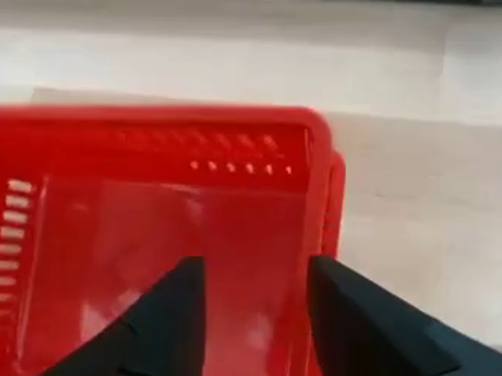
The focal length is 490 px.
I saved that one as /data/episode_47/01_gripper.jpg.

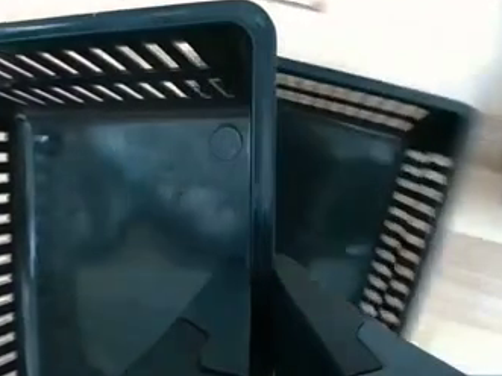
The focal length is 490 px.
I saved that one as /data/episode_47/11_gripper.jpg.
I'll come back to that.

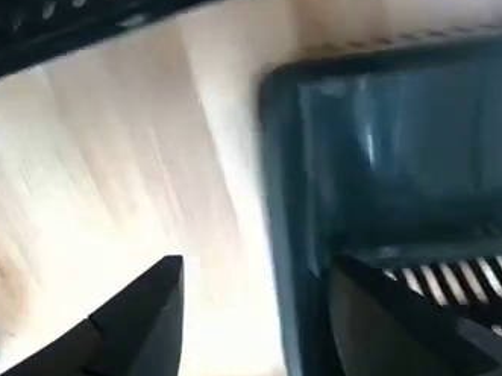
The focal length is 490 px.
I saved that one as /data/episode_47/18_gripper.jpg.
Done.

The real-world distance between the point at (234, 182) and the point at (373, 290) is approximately 0.10 m.
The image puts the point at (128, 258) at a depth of 0.19 m.
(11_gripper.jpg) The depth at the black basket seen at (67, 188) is 0.18 m.
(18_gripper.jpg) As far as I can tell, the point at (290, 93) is 0.15 m from the camera.
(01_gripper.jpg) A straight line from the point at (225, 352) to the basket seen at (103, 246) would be 0.07 m long.
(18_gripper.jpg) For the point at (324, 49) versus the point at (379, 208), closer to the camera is the point at (324, 49).
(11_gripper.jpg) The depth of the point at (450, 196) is 0.20 m.
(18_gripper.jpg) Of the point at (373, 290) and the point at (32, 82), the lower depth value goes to the point at (373, 290).
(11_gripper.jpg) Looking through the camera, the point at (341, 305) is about 0.08 m away.
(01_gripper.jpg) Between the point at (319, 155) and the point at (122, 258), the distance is 0.12 m.
